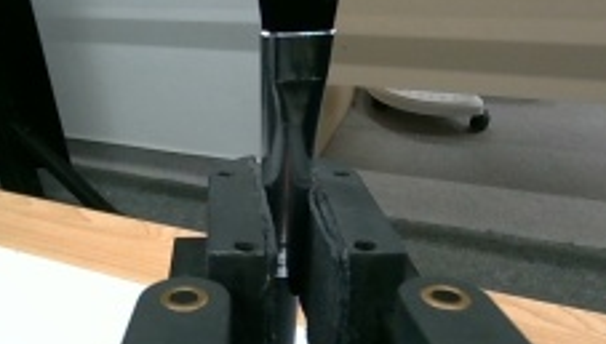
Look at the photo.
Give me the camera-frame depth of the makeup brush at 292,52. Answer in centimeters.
9 cm
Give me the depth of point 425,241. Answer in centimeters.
146 cm
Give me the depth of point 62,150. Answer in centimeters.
160 cm
